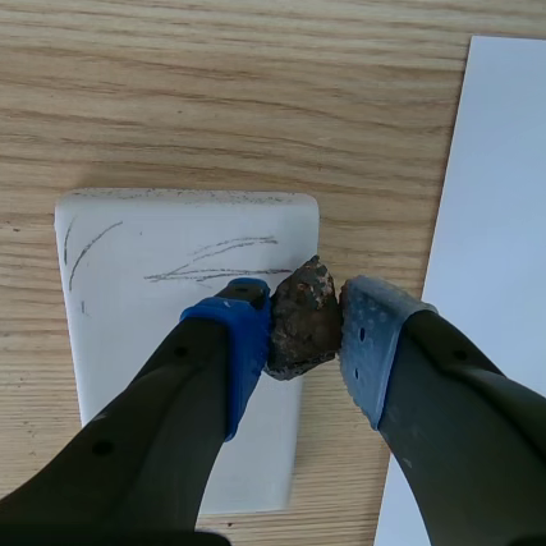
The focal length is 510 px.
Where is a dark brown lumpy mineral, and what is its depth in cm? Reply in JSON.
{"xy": [303, 317], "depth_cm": 13.4}
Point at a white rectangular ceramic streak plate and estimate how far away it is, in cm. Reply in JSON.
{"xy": [133, 329], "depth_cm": 12.2}
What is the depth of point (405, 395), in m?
0.111
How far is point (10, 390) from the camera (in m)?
0.143
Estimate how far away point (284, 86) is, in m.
0.116
